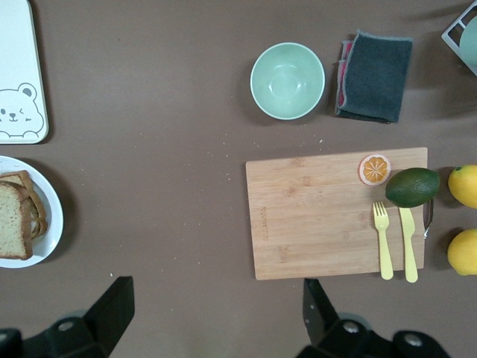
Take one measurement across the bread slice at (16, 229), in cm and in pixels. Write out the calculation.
Physical size ~ 13.5 cm
Edges: (16, 185), (16, 258)
Size in pixels = 258 - 185 = 73 px
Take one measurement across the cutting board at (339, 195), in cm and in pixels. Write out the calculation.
Physical size ~ 23.6 cm
Edges: (336, 154), (345, 273)
Size in pixels = sqrt((345 - 336)**2 + (273 - 154)**2) = 119 px
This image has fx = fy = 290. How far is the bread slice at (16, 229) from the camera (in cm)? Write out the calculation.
Distance from the camera = focal length * physical size / size in pixels = 290 * 13.5 / 73 = 53.6 cm
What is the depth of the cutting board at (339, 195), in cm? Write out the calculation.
Distance from the camera = focal length * physical size / size in pixels = 290 * 23.6 / 119 = 57.5 cm
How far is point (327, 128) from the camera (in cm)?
52.9
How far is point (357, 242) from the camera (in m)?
0.553
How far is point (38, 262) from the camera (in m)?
0.579
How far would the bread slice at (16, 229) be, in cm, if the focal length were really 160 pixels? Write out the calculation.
Distance from the camera = focal length * physical size / size in pixels = 160 * 13.5 / 73 = 29.6 cm
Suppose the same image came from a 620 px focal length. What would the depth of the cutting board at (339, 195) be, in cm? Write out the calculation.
Distance from the camera = focal length * physical size / size in pixels = 620 * 23.6 / 119 = 123.0 cm
